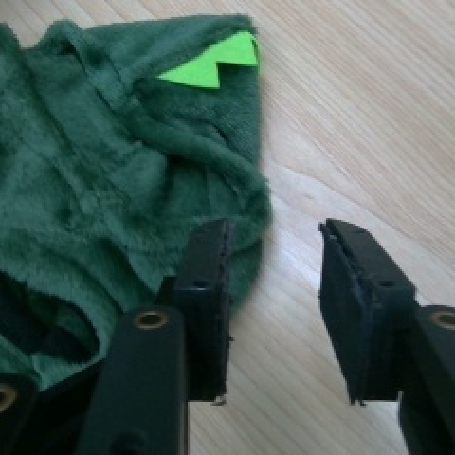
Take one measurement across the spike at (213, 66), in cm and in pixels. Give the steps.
Actual size ≈ 3.4 cm
Edge pixels: (182, 84), (255, 44)
Size in pixels = √((255 − 182)² + (84 − 44)²) = 83 px
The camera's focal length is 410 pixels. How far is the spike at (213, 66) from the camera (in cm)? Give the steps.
Distance from the camera = focal length × actual size ÷ size in pixels = 410 × 3.4 ÷ 83 = 16.8 cm
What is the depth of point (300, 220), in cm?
15.7
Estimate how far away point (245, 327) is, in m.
0.148
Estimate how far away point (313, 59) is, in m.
0.175
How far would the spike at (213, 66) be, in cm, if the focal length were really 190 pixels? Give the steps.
Distance from the camera = focal length × actual size ÷ size in pixels = 190 × 3.4 ÷ 83 = 7.8 cm
